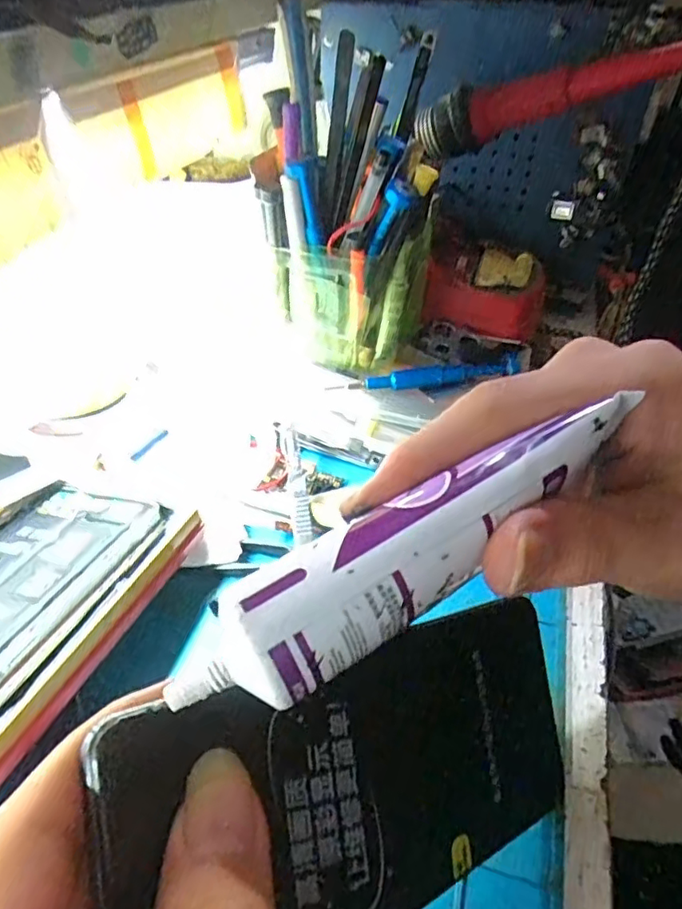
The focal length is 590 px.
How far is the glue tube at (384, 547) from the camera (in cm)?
13.4
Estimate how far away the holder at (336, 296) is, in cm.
36.9
